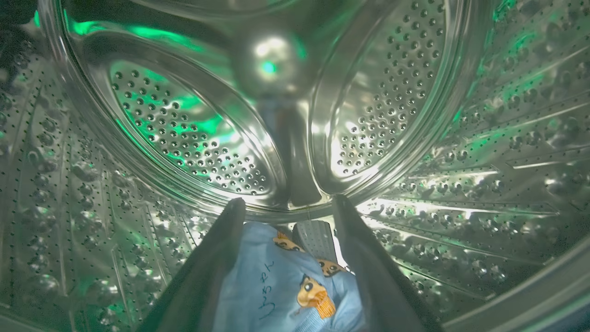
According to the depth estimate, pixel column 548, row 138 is 23.0 centimeters from the camera.
